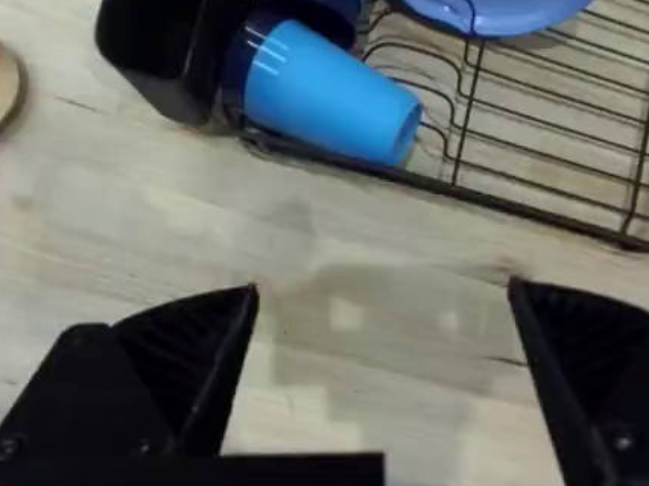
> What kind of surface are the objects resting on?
They are on a light, wood-grain surface.
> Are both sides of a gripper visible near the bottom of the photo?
Yes, both are visible.
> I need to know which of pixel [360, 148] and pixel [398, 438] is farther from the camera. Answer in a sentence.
Of pixel [360, 148] and pixel [398, 438], the one with the larger depth is pixel [398, 438].
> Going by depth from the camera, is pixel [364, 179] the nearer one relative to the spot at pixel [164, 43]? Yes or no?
no
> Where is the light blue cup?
The light blue cup is lying on its side in the wire rack, next to a black container.
